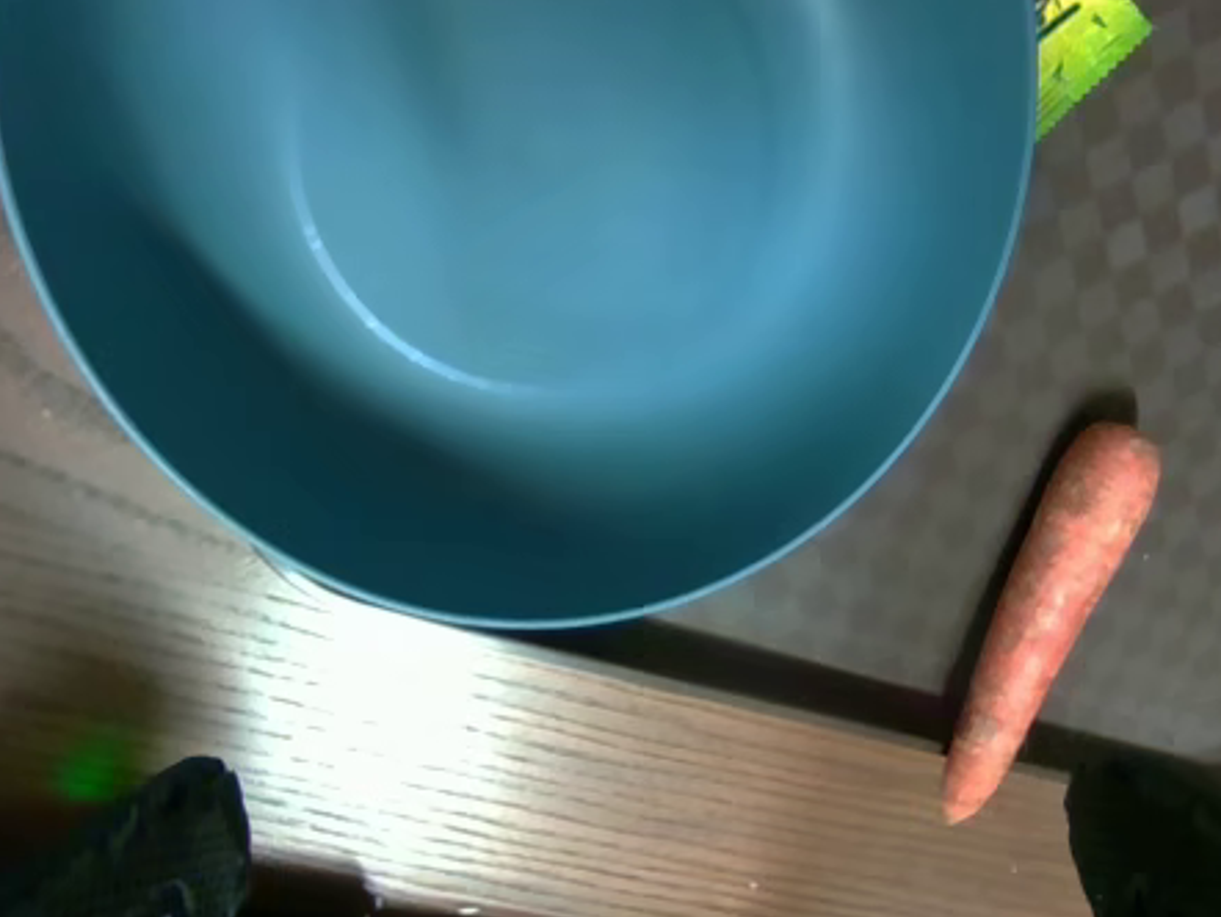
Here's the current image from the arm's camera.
> For my lab report, what is the width of the carrot? [centimeters]
Close to 2.5 cm.
> Based on this photo, what's the distance between the carrot near column 1100, row 490 and the yellow-green snack packet near column 1100, row 34? [centimeters]
I get 12.2 cm.
